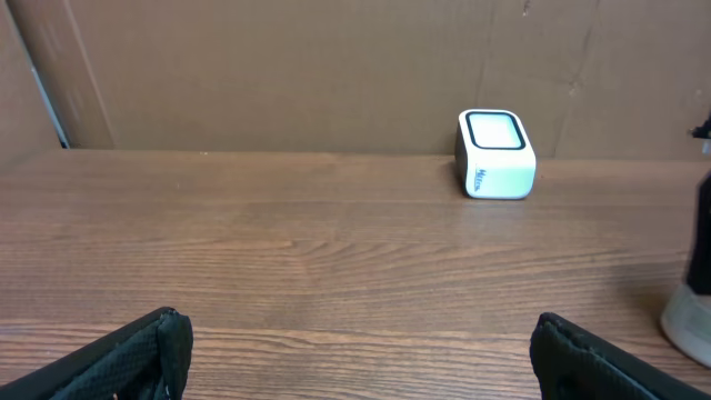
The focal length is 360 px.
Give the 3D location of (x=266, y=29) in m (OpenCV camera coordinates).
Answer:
(-0.142, -0.269, 0.562)

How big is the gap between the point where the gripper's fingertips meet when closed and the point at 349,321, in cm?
22.8

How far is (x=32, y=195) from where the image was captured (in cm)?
49.8

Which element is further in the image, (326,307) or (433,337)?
(326,307)

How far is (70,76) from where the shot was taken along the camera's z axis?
2.069ft

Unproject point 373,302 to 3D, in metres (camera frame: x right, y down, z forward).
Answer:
(0.016, 0.093, 0.331)

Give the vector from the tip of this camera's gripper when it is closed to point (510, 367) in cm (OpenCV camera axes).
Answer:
(11.9, 9.4, 18.0)

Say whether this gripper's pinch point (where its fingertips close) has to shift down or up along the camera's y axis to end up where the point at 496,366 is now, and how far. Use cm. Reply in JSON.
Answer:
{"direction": "down", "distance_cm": 9.3}

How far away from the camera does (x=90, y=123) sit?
67.3 centimetres

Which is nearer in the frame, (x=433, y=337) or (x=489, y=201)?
(x=433, y=337)

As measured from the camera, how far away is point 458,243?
0.408 metres

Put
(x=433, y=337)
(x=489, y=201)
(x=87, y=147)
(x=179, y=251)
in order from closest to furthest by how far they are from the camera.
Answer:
(x=433, y=337), (x=179, y=251), (x=489, y=201), (x=87, y=147)

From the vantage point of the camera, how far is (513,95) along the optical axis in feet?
1.895

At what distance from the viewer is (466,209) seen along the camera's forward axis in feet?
1.549

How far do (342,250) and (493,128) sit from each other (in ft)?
0.936

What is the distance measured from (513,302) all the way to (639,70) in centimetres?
46.4

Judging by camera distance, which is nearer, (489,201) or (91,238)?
(91,238)

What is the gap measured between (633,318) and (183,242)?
453mm

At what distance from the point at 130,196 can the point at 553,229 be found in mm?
556

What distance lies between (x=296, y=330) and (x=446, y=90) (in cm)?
44.8

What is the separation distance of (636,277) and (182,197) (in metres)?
0.547

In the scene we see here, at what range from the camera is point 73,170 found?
0.564m

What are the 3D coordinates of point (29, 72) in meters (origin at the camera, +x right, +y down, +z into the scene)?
(-0.574, -0.225, 0.627)

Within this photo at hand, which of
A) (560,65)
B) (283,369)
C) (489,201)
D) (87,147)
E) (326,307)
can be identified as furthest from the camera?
(87,147)

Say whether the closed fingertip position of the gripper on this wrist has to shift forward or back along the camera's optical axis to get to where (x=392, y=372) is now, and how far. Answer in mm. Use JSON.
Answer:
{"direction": "forward", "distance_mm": 175}

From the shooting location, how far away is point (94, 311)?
31.9 centimetres

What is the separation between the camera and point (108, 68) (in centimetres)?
61.6
